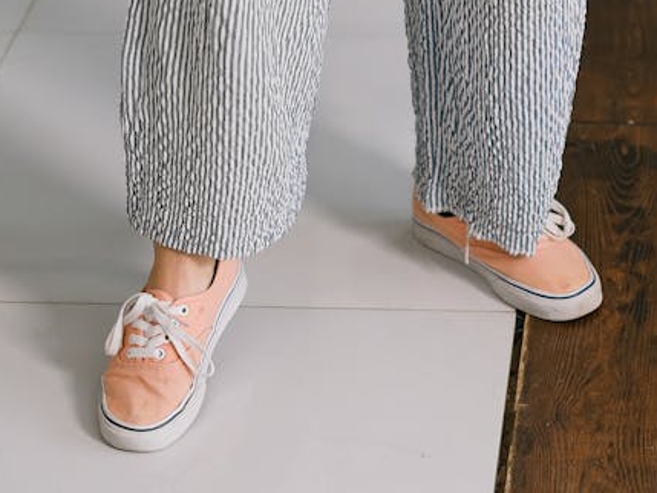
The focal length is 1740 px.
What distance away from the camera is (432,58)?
148cm

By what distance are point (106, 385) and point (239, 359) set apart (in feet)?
0.43

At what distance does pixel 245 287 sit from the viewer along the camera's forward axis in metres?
1.58

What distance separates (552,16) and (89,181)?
0.59 metres

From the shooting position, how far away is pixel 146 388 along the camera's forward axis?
144 cm

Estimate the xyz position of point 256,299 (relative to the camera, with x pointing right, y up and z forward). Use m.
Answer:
(-0.07, -0.05, 1.60)

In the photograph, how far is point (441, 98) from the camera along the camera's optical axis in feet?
4.92

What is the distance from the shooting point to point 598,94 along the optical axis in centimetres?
184

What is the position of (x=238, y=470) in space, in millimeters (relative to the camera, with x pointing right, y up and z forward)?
(-73, -182, 1420)

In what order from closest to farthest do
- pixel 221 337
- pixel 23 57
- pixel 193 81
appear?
1. pixel 193 81
2. pixel 221 337
3. pixel 23 57

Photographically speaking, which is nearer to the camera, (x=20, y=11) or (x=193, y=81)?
(x=193, y=81)

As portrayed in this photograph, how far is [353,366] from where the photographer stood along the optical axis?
1.51 meters

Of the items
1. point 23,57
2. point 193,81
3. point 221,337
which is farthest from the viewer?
point 23,57

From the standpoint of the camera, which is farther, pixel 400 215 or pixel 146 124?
pixel 400 215

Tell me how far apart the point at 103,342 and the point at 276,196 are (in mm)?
271

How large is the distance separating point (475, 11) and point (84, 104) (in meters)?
0.62

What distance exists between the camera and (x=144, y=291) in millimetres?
1486

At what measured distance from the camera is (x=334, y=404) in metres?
1.47

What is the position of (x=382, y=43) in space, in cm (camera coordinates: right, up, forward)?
(6, 23, 195)

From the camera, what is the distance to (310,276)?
1.62 meters

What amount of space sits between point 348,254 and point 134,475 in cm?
34

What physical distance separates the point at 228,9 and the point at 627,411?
1.55 ft

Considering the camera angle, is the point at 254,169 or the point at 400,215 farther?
the point at 400,215
